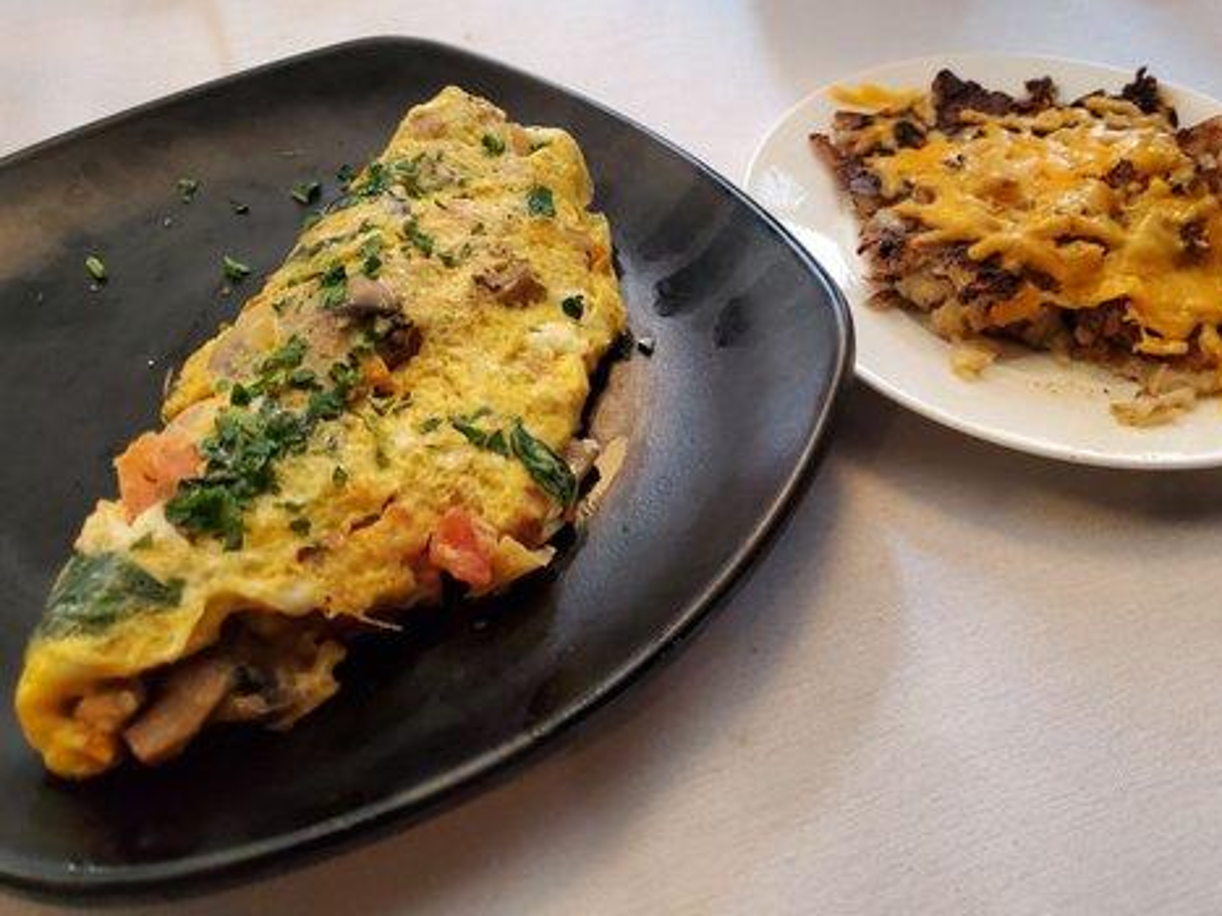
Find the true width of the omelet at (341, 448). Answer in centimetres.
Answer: ~8.1 cm.
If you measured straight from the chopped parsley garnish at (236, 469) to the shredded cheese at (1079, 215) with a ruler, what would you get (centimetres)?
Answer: ~21.8 cm.
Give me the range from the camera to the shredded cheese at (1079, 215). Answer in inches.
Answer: ~18.1 in.
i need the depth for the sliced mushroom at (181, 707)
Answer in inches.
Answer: ~13.7 in.
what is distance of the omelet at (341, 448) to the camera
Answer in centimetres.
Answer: ~38.7 cm.
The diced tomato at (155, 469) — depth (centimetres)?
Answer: ~37.8 cm.
